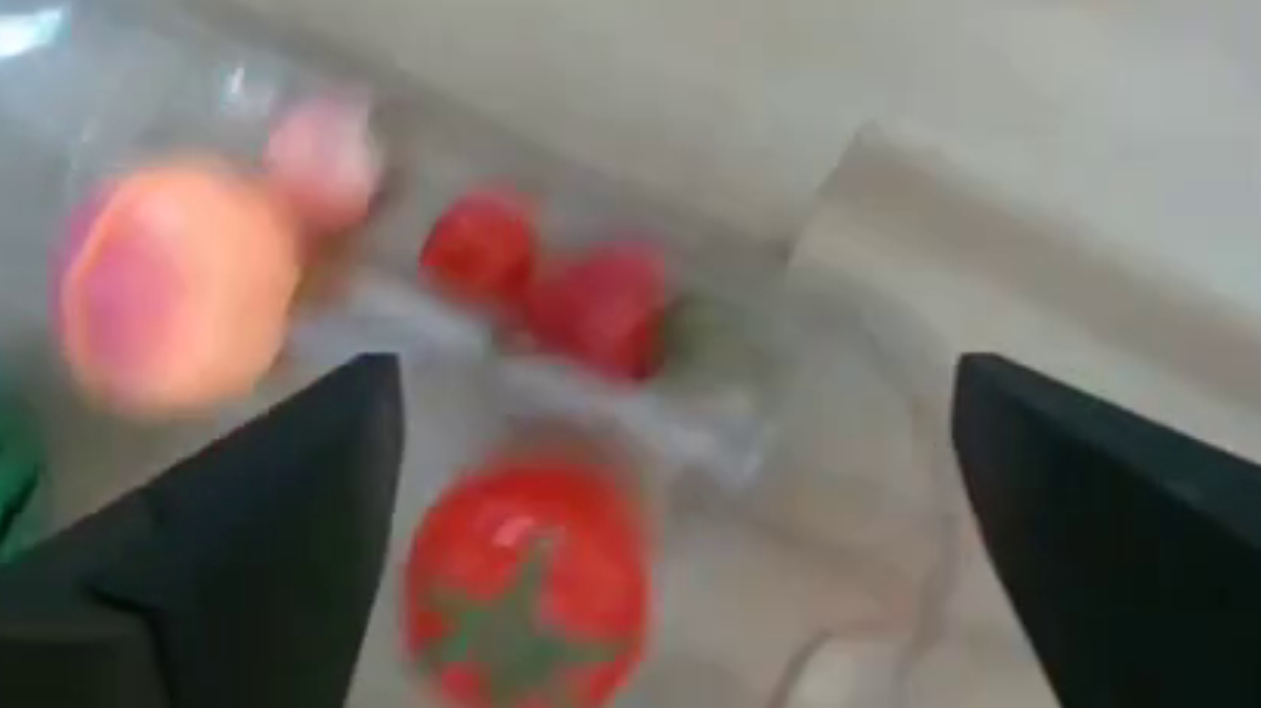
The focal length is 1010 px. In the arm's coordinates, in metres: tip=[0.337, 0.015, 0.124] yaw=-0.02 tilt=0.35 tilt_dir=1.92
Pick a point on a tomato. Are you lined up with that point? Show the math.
Tomato: pixel (526, 588)
Where the gripper would land: (729, 284)
Offset right in the picture ≈ -0.038 m
Offset up in the picture ≈ -0.056 m
Picture right, in the arm's axes = (cos(yaw), sin(yaw)) = (cos(-0.02), sin(-0.02)) = (1.000, -0.020)
Picture up, in the arm's axes = (-sin(yaw), cos(yaw)) = (0.020, 1.000)
Move = offset right × picture right + offset up × picture up = -0.038 × (1.000, -0.020) + (-0.056) × (0.020, 1.000) = (-0.039, -0.055) m
Goal = tip + move = (0.337, 0.015) + (-0.039, -0.055) = (0.298, -0.040) m
Distance to move = √((-0.039)² + (-0.055)²) = 0.067 m
Lined up (within 0.02 m)? 0.067 ≥ 0.02, so no
